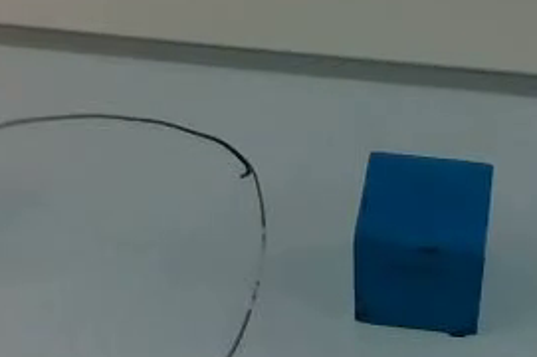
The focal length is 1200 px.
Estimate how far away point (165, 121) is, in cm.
57.0
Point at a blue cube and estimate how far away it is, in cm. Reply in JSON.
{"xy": [425, 205], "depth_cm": 45.1}
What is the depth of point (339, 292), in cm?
49.3
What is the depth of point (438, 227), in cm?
44.3
